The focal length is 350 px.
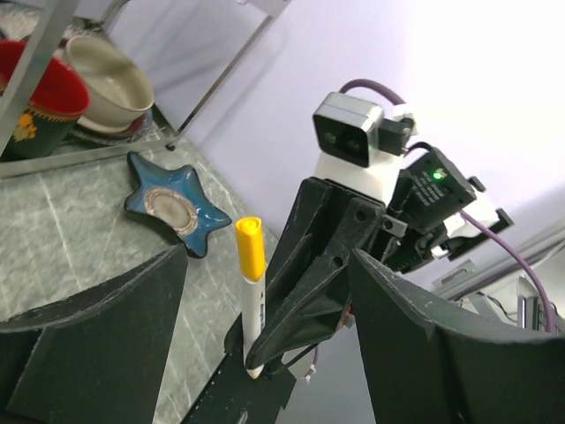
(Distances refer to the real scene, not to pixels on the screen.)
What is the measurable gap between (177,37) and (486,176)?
756mm

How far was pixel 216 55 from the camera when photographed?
2.607 feet

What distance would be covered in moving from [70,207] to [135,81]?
266mm

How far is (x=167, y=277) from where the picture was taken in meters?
0.12

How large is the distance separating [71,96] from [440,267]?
2.627 feet

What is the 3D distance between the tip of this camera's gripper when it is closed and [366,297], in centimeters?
4.9

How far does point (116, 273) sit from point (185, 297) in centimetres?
11.0

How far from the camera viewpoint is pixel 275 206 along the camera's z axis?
0.87 meters

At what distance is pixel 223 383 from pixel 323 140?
0.39 meters

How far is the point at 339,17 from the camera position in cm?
69.6

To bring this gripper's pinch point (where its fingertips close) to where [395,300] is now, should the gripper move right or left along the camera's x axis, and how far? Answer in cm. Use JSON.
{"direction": "right", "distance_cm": 3.5}

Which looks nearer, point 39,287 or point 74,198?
point 39,287

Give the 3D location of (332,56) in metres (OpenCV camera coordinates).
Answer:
(0.107, -0.331, 0.724)

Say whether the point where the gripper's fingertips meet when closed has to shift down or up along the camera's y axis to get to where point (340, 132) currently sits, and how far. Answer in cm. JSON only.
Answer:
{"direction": "up", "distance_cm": 7.0}

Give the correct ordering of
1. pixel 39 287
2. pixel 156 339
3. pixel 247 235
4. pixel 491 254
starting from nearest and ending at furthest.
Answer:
1. pixel 156 339
2. pixel 247 235
3. pixel 39 287
4. pixel 491 254

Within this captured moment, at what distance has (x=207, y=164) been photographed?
0.82 metres

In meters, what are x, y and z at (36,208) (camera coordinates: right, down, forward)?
(-0.315, -0.007, 0.440)

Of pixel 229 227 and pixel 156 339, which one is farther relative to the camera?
pixel 229 227

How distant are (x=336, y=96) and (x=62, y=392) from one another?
8.22 inches

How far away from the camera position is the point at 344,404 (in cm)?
64.2

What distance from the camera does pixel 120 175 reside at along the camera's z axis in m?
0.59

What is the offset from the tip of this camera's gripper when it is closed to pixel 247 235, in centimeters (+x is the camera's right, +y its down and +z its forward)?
(-0.9, -0.8, 0.3)

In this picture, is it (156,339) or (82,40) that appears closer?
(156,339)

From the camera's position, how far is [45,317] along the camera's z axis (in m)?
0.07

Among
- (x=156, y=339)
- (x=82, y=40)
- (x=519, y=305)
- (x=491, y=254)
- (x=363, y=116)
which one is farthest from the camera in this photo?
(x=491, y=254)

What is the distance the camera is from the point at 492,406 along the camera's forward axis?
53mm

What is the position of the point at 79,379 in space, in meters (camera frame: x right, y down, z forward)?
(-0.042, 0.034, 0.071)
